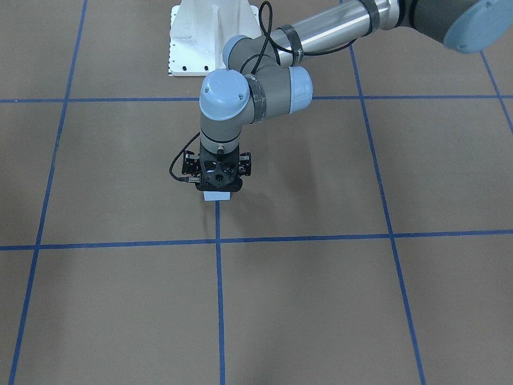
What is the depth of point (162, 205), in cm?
86.5
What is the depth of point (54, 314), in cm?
75.3
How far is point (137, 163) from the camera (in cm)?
90.8
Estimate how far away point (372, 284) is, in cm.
81.0
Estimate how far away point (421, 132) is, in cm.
97.9
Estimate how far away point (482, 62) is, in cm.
110.2
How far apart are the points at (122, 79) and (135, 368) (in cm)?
72.5
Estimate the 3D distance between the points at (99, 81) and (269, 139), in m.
0.490
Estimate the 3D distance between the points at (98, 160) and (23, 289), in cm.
32.7
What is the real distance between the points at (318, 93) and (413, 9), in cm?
33.5
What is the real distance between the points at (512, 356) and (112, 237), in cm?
88.0
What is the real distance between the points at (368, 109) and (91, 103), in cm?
74.3
